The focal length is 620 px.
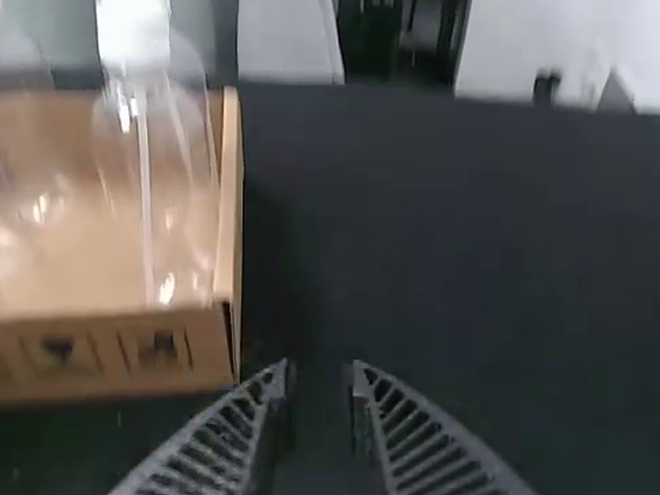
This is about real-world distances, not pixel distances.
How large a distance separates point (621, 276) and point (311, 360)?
0.150 m

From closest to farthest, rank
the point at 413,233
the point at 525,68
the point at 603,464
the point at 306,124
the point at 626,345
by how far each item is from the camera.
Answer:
1. the point at 603,464
2. the point at 626,345
3. the point at 413,233
4. the point at 306,124
5. the point at 525,68

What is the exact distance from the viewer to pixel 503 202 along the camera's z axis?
323 mm

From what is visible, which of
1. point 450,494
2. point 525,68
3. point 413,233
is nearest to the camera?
point 450,494

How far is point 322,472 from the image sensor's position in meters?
0.224

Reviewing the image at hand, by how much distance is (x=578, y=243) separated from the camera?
0.299 m

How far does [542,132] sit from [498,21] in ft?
5.054

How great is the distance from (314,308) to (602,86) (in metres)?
1.348

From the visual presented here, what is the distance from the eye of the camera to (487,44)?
1.819m

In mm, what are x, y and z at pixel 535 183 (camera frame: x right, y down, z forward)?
(112, -35, 335)

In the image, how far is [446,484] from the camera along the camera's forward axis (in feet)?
0.315

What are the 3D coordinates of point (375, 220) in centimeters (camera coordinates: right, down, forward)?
(2.3, -1.4, 31.4)

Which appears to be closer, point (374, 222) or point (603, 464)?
point (603, 464)

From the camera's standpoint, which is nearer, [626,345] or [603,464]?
[603,464]

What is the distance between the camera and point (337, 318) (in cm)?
27.0

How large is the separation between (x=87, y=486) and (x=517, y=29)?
1778 mm

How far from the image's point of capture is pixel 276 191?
33.3 cm

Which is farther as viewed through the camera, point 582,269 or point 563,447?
point 582,269

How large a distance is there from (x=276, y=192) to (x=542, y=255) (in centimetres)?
14.0

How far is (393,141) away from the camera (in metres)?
0.365

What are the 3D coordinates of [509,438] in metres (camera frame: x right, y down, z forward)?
(0.067, 0.072, 0.228)

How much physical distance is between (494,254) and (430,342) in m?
0.064

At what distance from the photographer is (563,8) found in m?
1.629
